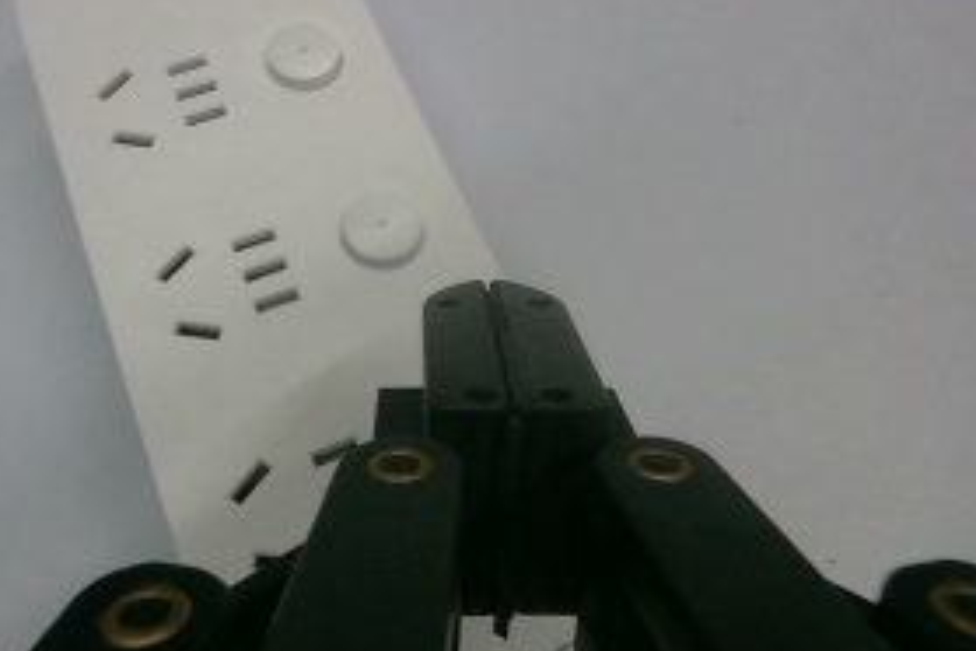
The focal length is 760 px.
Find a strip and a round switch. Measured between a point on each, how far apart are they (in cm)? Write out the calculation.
Strip: pixel (218, 208), depth: about 14.1 cm
Round switch: pixel (383, 232), depth: about 13.9 cm
Gap in the image plane: about 3.1 cm
Depth gap = 14.1 - 13.9 = 0.2 cm
Straight-line distance = sqrt(gap in the image plane^2 + depth gap^2) = sqrt(3.1^2 + 0.2^2) = 3.1 cm
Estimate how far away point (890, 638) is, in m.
0.062
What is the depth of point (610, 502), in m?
0.073
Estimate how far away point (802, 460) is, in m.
0.159
